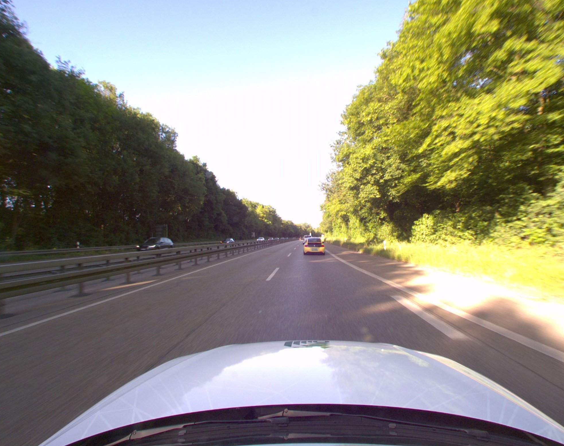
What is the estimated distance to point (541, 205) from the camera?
11.2 m

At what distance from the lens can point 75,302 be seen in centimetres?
707

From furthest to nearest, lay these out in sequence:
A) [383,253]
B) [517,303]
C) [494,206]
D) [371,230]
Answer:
[371,230] > [383,253] > [494,206] > [517,303]

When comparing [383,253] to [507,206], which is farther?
[383,253]

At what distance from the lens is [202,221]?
62660 millimetres

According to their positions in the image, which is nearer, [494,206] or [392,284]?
[392,284]

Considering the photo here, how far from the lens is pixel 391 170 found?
1813cm

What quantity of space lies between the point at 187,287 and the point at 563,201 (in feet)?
44.4

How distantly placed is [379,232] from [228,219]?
52.7 m

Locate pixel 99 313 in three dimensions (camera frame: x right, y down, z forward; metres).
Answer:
(-3.67, 1.82, 5.84)

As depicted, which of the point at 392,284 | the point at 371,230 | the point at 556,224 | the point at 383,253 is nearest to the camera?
the point at 392,284

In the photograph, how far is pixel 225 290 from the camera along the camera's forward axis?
7989 mm

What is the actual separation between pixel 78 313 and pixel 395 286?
7.90 meters

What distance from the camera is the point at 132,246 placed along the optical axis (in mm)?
34792

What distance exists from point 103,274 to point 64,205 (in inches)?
965

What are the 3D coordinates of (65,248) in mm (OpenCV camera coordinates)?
(-21252, 2533, 29098)

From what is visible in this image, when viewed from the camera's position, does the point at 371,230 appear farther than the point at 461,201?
Yes

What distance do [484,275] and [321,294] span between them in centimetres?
614

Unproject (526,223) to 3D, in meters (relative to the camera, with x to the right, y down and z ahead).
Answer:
(10.75, 0.00, 11.36)

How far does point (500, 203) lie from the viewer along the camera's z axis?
1447cm

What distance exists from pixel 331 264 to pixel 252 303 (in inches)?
367

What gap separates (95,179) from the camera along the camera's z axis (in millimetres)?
27817

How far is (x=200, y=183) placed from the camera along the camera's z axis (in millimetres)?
50128
